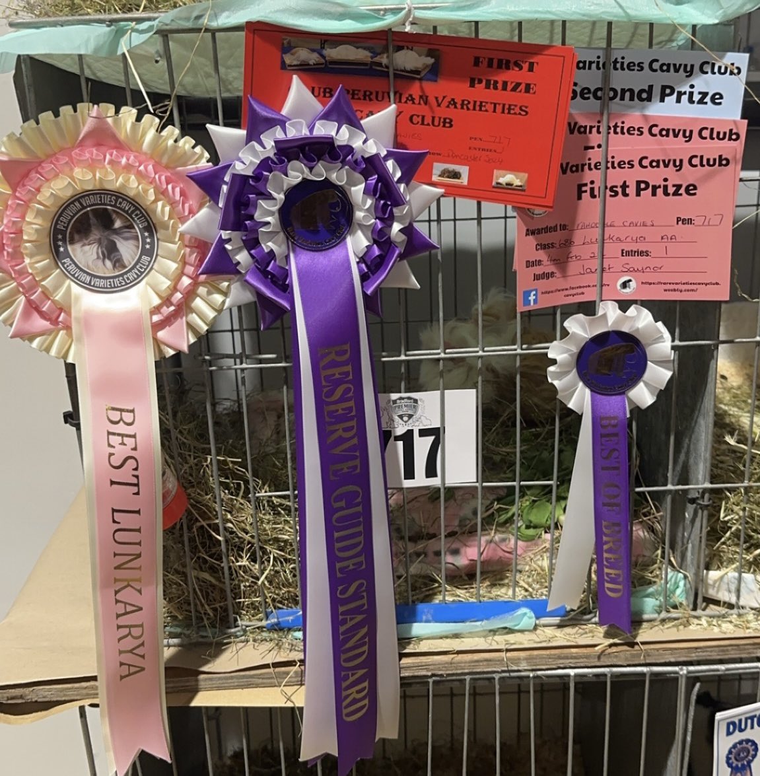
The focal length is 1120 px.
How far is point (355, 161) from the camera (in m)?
0.705
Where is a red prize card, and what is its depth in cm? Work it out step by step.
Position in the image: (440, 101)
Opposite edges: (247, 40), (563, 141)
Span in the image = sqrt((563 - 247)**2 + (141 - 40)**2) = 332 px
Real span ~ 21.5 cm
Depth = focal length * real span / span in the image = 1120 * 21.5 / 332 = 72.5 cm
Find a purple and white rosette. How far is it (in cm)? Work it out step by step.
Position in the image: (327, 273)
Opposite edges: (294, 78), (359, 757)
Span in the image = sqrt((359 - 294)**2 + (757 - 78)**2) = 682 px
Real span ~ 44.7 cm
Depth = focal length * real span / span in the image = 1120 * 44.7 / 682 = 73.4 cm
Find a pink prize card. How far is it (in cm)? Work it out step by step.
Position in the image: (638, 212)
Opposite edges: (518, 285), (743, 146)
Span in the image = sqrt((743 - 518)**2 + (285 - 146)**2) = 264 px
Real span ~ 18.0 cm
Depth = focal length * real span / span in the image = 1120 * 18.0 / 264 = 76.4 cm
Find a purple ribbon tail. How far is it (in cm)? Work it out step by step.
Position in the image: (337, 494)
Opposite edges: (325, 249), (349, 770)
Span in the image = sqrt((349 - 325)**2 + (770 - 249)**2) = 522 px
Real span ~ 34.9 cm
Depth = focal length * real span / span in the image = 1120 * 34.9 / 522 = 74.9 cm
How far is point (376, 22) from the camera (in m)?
0.701
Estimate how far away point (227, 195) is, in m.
0.705
